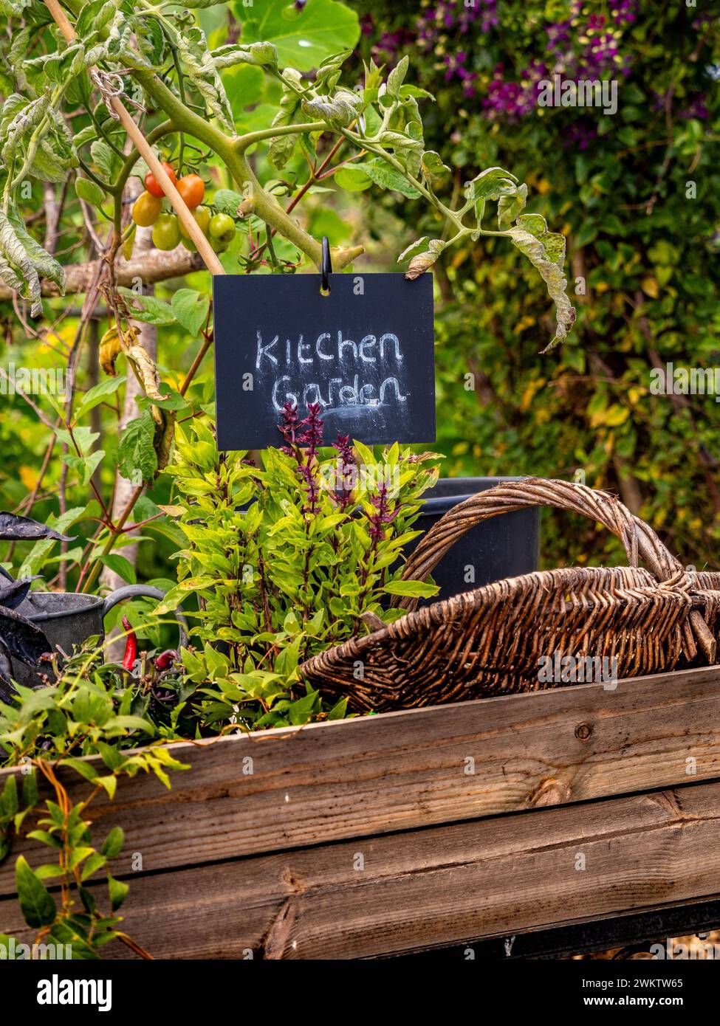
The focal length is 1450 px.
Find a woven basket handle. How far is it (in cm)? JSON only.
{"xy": [559, 499], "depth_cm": 129.5}
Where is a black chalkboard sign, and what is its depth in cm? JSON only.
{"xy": [323, 356], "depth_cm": 135.4}
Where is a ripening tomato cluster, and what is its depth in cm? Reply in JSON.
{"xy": [171, 221], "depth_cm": 145.0}
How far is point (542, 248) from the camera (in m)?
1.375
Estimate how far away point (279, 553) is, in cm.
125.8
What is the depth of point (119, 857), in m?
1.138
